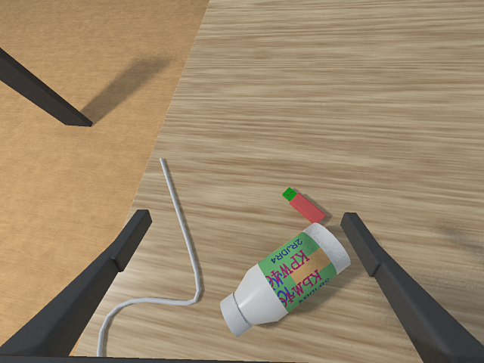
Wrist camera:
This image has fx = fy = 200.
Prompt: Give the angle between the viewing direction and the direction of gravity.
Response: 24 degrees.

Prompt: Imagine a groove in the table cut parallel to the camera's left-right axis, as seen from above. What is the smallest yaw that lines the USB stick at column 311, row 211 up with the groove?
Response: 46 degrees.

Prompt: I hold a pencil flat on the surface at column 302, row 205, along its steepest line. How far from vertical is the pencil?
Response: 88 degrees.

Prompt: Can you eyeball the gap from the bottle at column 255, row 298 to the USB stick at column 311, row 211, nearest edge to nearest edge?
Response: 0.2 inches.

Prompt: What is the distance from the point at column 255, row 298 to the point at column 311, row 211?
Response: 4.0 inches.

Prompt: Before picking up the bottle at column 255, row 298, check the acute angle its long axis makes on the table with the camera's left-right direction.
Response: 33 degrees.

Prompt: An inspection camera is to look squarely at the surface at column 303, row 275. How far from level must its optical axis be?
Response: 76 degrees.

